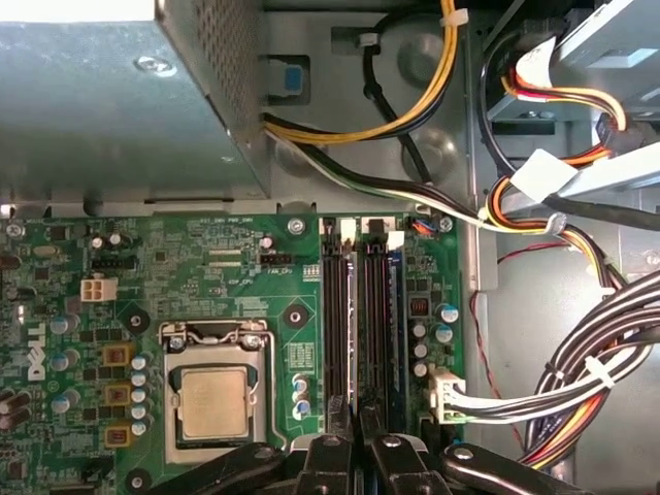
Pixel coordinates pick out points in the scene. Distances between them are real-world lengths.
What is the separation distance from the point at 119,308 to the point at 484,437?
0.193 m

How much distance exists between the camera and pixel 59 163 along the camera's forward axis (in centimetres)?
13.2

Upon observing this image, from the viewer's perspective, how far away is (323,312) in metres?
0.194

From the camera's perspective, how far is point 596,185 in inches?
4.74

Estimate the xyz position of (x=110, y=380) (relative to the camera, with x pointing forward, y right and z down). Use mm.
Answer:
(191, -103, 60)

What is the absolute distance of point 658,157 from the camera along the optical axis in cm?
9.9

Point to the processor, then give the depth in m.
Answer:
[213,400], 0.188 m

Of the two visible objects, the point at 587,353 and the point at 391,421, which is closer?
the point at 587,353

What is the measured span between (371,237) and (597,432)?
0.170m

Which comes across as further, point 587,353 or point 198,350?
point 198,350

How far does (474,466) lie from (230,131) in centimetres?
10.3

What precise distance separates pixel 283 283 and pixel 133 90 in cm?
12.8

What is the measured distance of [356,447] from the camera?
119mm

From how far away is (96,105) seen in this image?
0.086 meters

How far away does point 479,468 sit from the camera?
0.315ft

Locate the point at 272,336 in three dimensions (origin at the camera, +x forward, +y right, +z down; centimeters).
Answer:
(19.3, -2.6, 3.9)

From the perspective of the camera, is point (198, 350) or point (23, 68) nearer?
point (23, 68)

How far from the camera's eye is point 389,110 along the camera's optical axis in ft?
0.689
